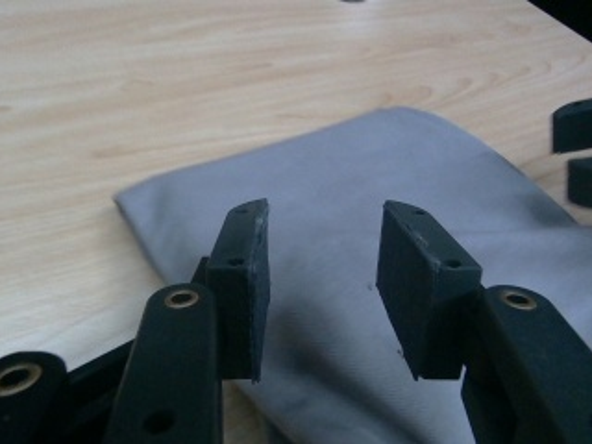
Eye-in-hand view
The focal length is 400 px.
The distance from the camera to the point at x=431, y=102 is 32.0 cm.
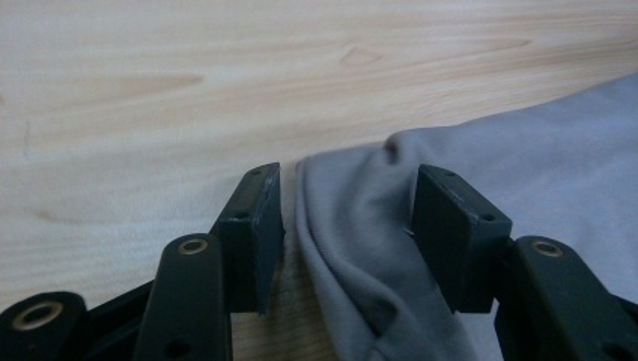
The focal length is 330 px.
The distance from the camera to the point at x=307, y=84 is 14.6 cm.
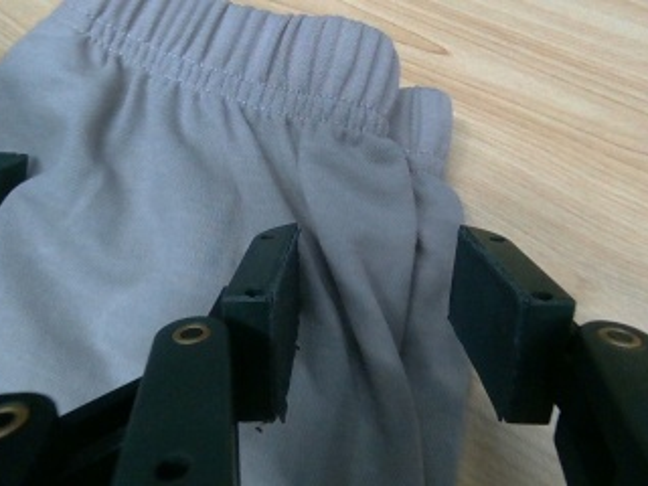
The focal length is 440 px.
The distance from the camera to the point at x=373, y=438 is 8.5 cm.
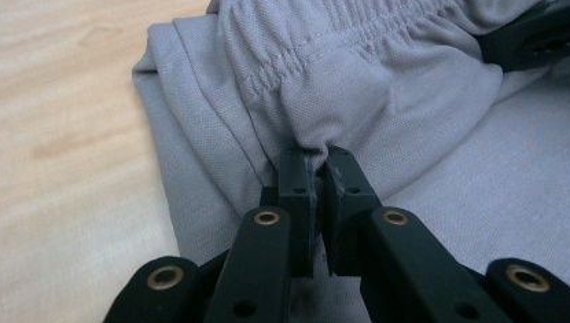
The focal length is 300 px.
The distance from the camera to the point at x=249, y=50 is 10.2 cm.
